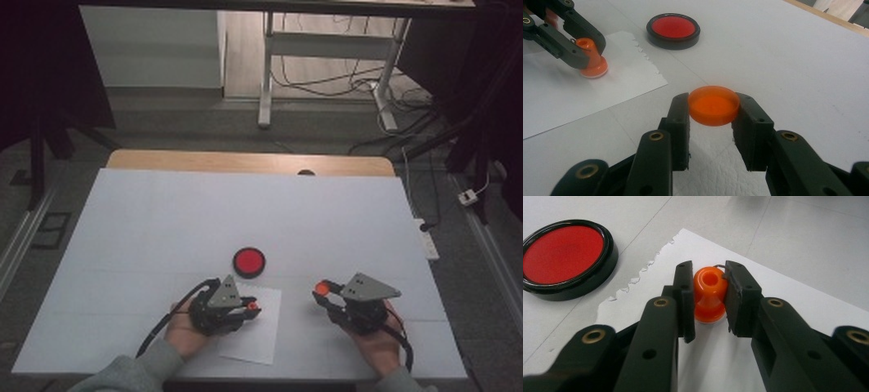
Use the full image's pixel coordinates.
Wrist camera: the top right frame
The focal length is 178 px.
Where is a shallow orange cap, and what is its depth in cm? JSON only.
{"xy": [714, 105], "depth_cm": 8.2}
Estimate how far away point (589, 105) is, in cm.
15.4
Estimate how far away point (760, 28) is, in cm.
27.5
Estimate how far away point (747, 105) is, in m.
0.080
